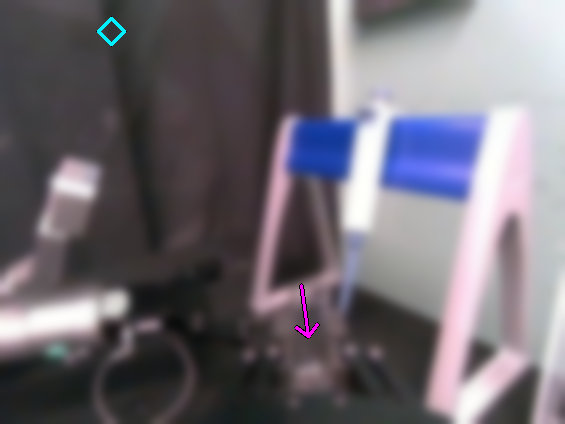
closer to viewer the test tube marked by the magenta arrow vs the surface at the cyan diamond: the test tube marked by the magenta arrow
